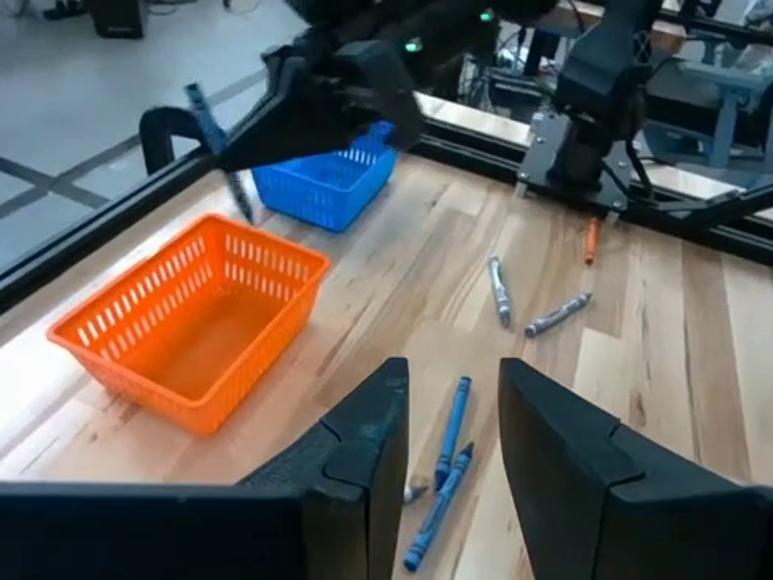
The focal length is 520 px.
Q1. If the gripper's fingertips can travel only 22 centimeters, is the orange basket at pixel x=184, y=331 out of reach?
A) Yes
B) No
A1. A) Yes

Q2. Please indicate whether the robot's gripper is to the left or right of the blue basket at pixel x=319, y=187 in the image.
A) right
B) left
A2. A) right

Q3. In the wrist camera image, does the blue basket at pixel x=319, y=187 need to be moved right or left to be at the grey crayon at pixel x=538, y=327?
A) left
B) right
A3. B) right

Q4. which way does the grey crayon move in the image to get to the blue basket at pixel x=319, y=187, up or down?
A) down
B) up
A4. B) up

